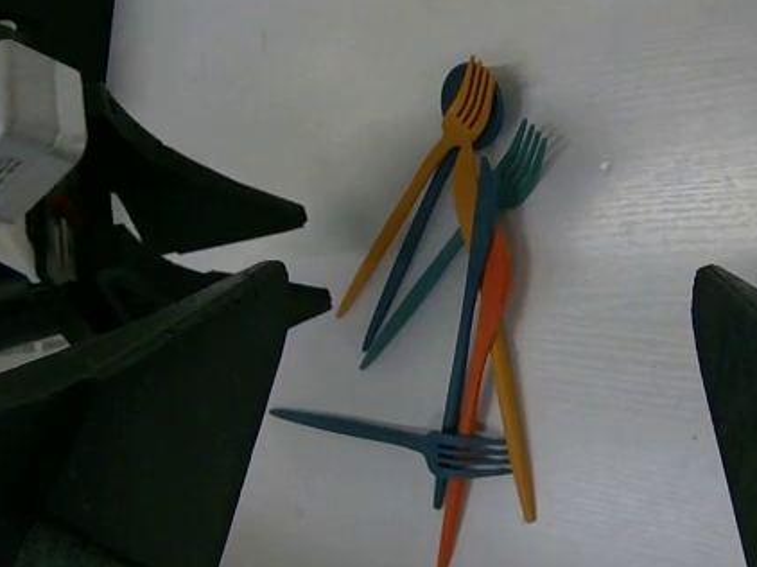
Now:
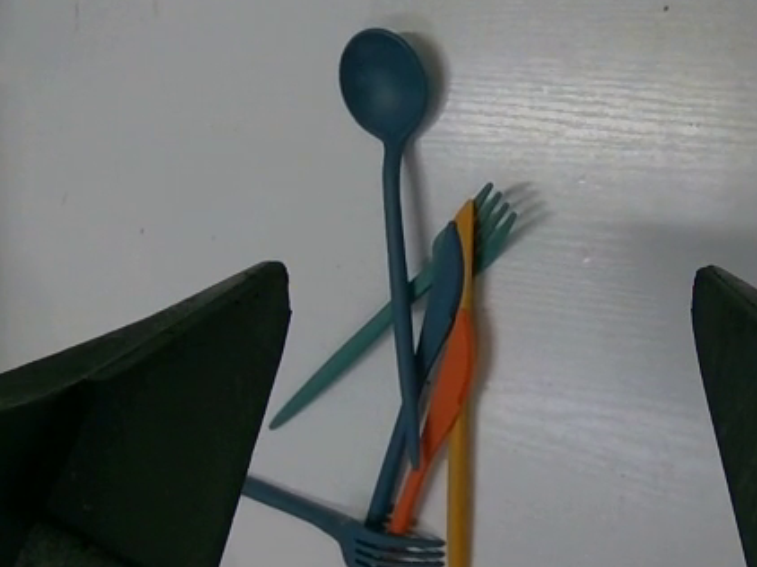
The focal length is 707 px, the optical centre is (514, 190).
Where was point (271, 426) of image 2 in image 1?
[362, 366]
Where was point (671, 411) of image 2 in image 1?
[682, 283]
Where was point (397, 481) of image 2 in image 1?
[467, 393]
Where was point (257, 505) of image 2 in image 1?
[352, 440]
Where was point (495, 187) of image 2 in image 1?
[530, 122]
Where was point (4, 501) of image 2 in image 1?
on the gripper
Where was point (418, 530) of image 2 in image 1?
[486, 433]
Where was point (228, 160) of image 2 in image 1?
[323, 152]
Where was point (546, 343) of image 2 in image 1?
[579, 247]
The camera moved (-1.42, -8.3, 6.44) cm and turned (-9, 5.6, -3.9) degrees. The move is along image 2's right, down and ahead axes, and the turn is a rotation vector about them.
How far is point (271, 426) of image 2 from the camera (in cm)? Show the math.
In image 1: (362, 366)
Lens distortion: small
Without the rotation = (362, 366) rotated by (9, -5.6, 3.9) degrees = (285, 242)
Disparity in y = 242 − 426 = -184 px
Pixels from centre = 242 − 190 = 52 px
Depth = (focal length × move down − pixels from centre × move ahead) / disparity = (707 × (-8.3) − 52 × 6.44) / (-184) = (-5868.1 − 334.88) / (-184) = -6202.98 / (-184) = 33.7 cm
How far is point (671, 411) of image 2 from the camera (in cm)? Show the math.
In image 1: (682, 283)
Lens distortion: small
Without the rotation = (682, 283) rotated by (9, -5.6, 3.9) degrees = (606, 179)
Disparity in y = 179 − 411 = -232 px
Pixels from centre = 179 − 190 = -11 px
Depth = (focal length × move down − pixels from centre × move ahead) / disparity = (707 × (-8.3) − (-11) × 6.44) / (-232) = (-5868.1 − (-70.84)) / (-232) = -5797.26 / (-232) = 25.0 cm
